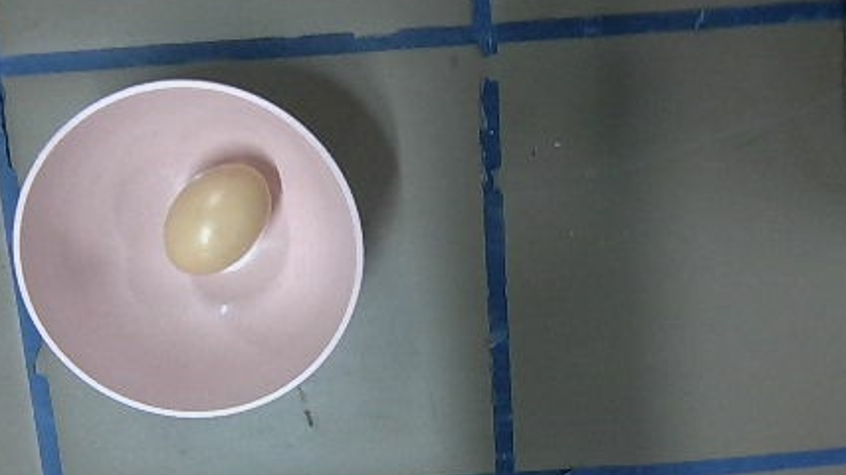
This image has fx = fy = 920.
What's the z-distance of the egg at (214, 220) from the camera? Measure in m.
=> approx. 0.429m
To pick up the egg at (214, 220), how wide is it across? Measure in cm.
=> approx. 5.8cm
